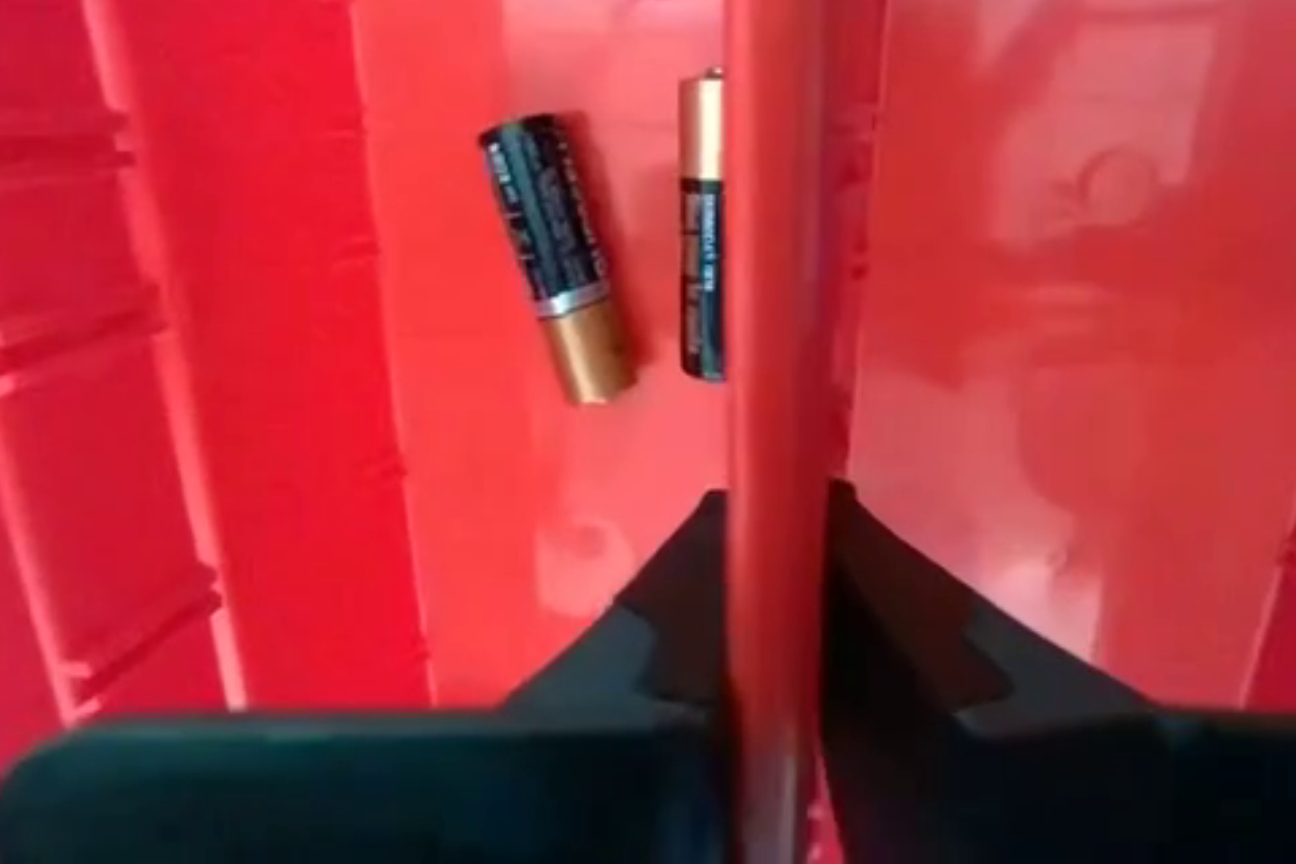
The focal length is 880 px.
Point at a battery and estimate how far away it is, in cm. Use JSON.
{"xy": [527, 149], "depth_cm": 14.7}
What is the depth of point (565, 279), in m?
0.15
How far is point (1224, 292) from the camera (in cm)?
13.9
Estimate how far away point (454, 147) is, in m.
0.16
